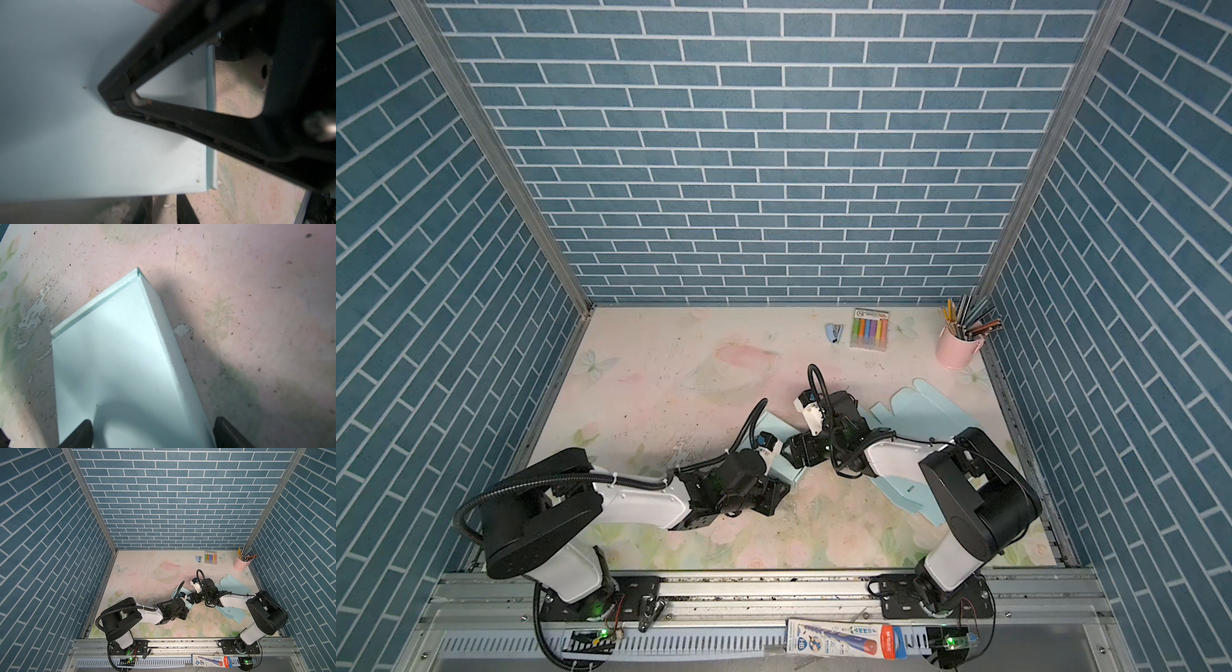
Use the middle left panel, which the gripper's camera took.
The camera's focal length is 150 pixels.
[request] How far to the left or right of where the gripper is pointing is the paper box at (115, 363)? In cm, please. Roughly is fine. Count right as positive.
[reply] -2
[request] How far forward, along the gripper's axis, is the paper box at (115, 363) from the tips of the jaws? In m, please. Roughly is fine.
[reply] 0.02
